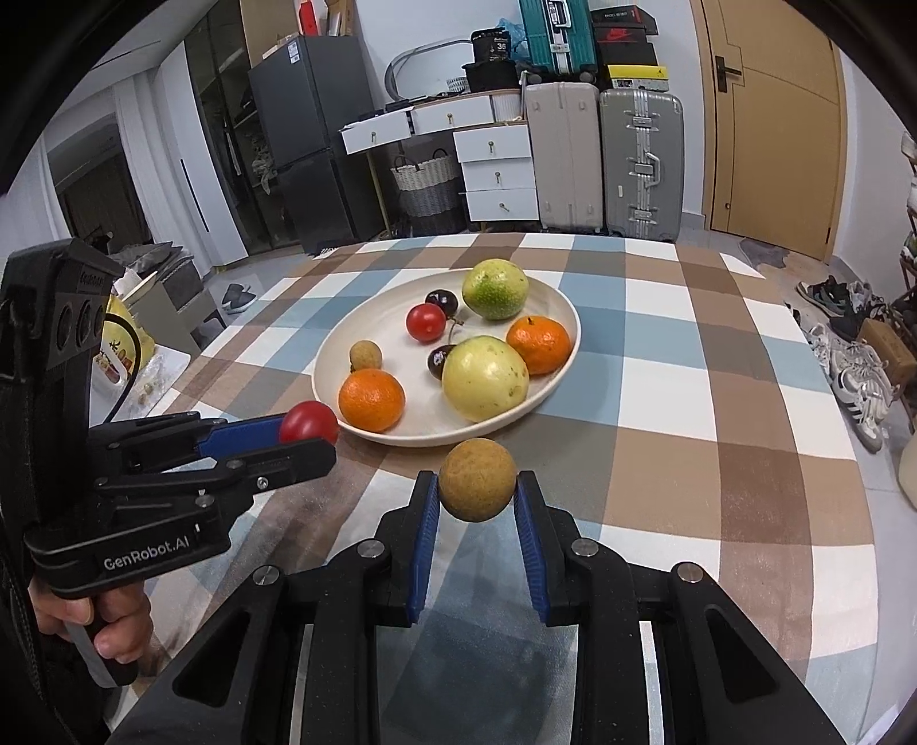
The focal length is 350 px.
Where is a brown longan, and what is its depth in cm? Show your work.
Position in the image: (477, 479)
Opposite edges: (457, 519), (496, 441)
Span in the image = √((496 - 457)² + (519 - 441)²) = 87 px
True span ≈ 3.0 cm
Distance = focal length × true span / span in the image = 350 × 3.0 / 87 = 12.1 cm
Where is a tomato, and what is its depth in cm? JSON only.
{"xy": [308, 422], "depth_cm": 14.3}
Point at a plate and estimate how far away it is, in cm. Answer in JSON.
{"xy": [333, 367], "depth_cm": 26.8}
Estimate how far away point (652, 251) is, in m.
0.38
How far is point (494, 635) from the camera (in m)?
0.13
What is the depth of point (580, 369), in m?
0.25
